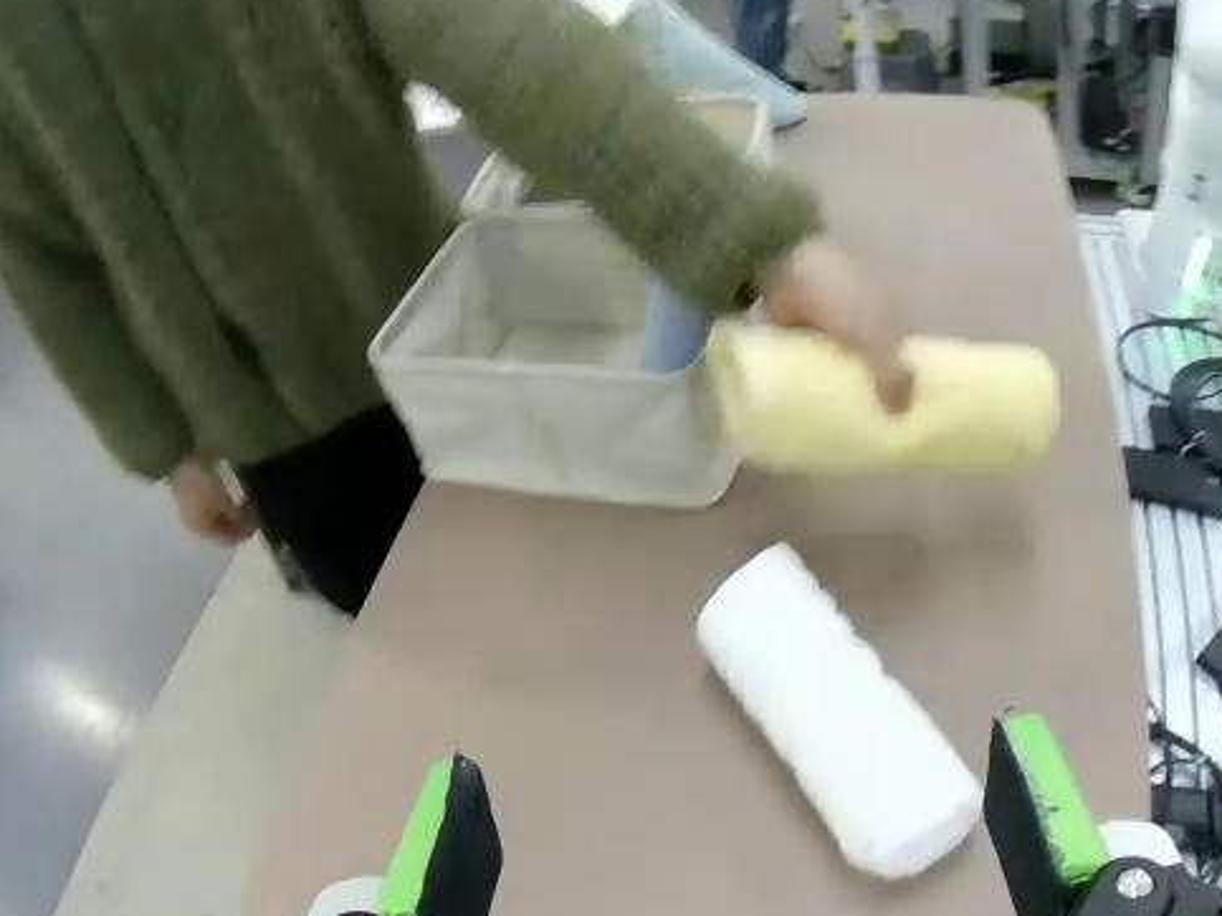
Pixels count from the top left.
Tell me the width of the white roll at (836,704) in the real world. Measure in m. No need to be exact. 0.08 metres
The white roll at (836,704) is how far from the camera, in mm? 521 millimetres
